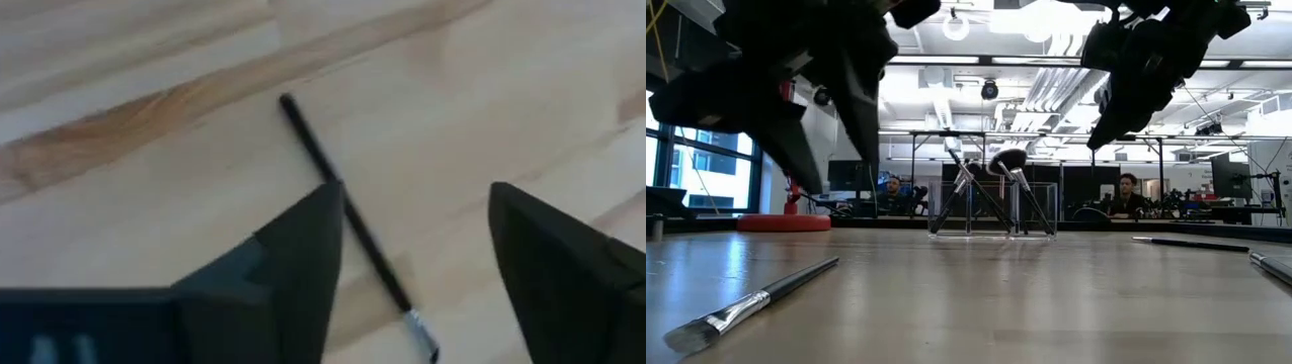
To land the fingertips on the thin dark brush at x=353, y=224, translate the gripper 2.3 cm to the left, 3.6 cm down and 4.8 cm forward.
